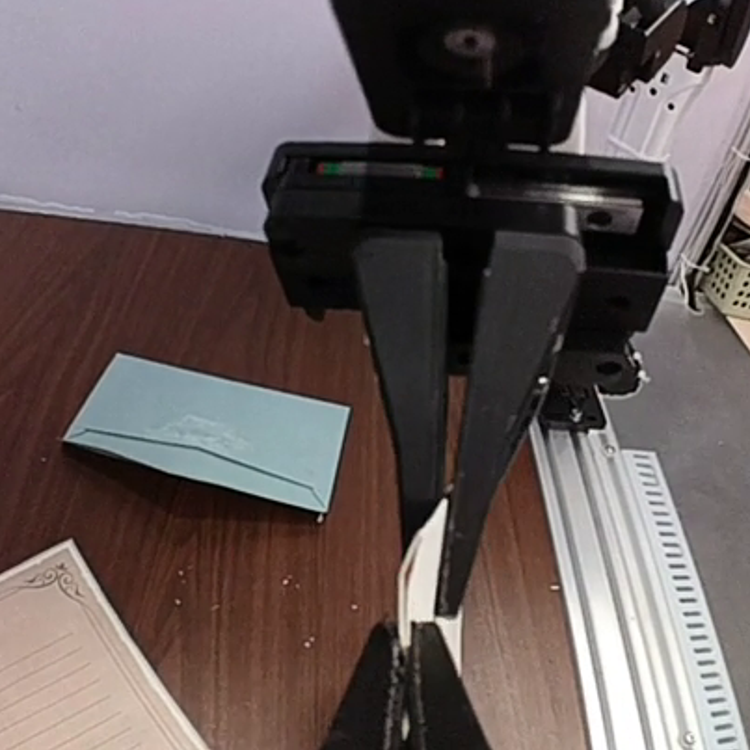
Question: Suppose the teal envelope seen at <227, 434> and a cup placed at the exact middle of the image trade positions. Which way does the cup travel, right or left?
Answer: left

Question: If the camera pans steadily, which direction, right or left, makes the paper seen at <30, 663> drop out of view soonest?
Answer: right

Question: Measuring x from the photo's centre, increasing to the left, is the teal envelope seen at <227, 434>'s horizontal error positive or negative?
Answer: positive

